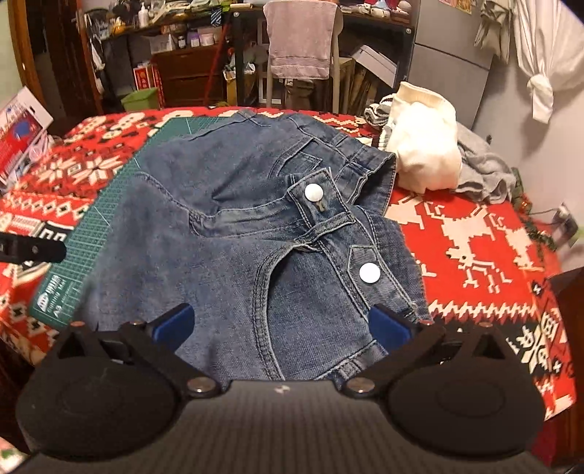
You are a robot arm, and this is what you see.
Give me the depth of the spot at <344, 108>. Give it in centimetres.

About 142.6 cm.

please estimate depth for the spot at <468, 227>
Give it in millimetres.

About 291 mm.

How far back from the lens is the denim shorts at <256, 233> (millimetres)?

About 243 mm.

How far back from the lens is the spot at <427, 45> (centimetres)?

About 99.1 cm.

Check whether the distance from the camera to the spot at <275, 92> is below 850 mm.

No.

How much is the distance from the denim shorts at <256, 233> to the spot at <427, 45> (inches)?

About 58.9 in.

